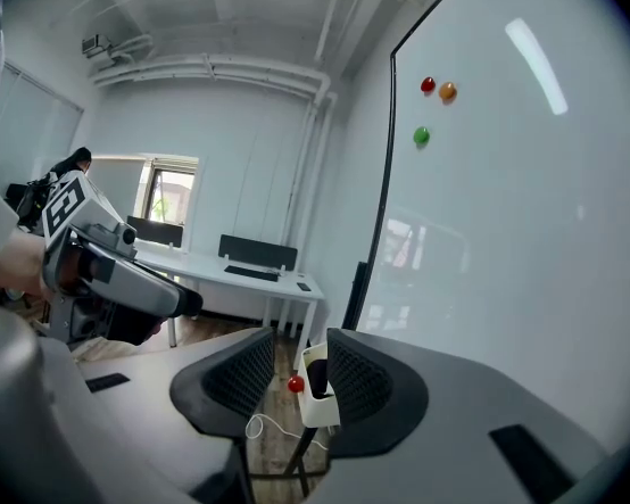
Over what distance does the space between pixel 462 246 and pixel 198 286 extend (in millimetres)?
2125

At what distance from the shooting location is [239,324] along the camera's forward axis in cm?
182.5

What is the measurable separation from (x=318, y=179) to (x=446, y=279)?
190.0 cm

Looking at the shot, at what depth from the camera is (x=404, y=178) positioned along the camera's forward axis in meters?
0.260

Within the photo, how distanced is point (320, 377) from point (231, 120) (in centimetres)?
236.6

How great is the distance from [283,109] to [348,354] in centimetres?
239.8

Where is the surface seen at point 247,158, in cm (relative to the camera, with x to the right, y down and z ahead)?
(-74.3, -103.2, 165.9)

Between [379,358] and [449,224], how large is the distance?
18.2 centimetres

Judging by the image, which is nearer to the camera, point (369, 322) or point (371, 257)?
point (369, 322)

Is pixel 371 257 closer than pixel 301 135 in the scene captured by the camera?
Yes

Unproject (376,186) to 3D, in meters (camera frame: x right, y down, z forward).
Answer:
(0.394, -0.411, 1.007)

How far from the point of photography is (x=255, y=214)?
1763mm

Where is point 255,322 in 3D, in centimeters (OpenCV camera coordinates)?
(-69.8, 84.3, 189.2)

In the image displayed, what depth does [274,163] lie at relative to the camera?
1.738 m

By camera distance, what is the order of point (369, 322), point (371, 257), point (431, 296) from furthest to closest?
point (371, 257) → point (369, 322) → point (431, 296)

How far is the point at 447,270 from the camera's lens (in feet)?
0.553

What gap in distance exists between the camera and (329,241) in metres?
1.728

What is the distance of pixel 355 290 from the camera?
1.149 feet

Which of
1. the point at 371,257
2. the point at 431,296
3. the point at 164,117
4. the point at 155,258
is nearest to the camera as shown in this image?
the point at 431,296

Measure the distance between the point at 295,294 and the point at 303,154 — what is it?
1519 mm

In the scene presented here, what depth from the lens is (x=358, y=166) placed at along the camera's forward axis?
4.311 feet

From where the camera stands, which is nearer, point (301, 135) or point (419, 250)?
point (419, 250)

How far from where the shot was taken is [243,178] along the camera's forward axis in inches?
66.15
